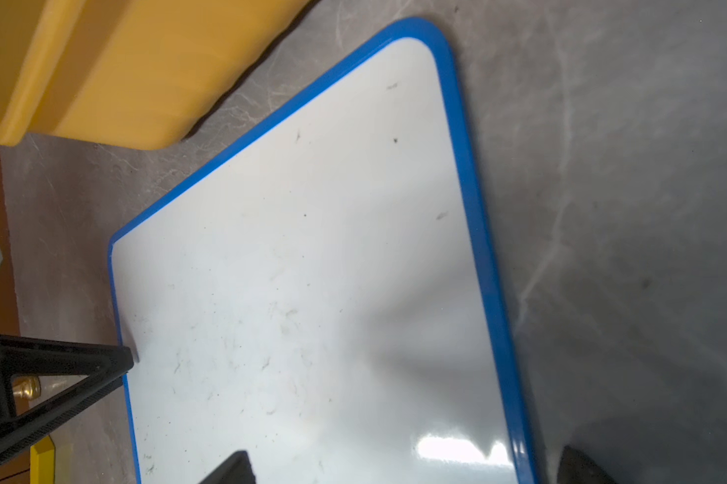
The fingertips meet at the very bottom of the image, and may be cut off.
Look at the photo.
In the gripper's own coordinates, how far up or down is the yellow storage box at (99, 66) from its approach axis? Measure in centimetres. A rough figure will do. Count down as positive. -10
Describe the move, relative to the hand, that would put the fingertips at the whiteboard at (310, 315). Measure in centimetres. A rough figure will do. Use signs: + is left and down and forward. (+5, -1, +7)
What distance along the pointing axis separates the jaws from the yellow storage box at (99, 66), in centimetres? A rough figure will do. 9
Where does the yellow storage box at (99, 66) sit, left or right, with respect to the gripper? left
